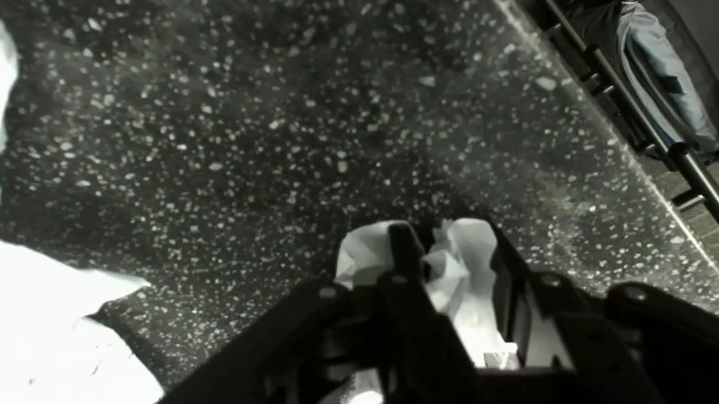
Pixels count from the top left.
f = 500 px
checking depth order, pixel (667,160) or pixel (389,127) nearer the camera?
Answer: Pixel (389,127)
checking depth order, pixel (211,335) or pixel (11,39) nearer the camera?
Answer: Pixel (11,39)
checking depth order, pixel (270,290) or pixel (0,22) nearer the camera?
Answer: Pixel (0,22)
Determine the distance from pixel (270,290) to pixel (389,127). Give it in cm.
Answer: 8.5 cm
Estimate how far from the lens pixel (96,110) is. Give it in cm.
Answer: 14.3 cm
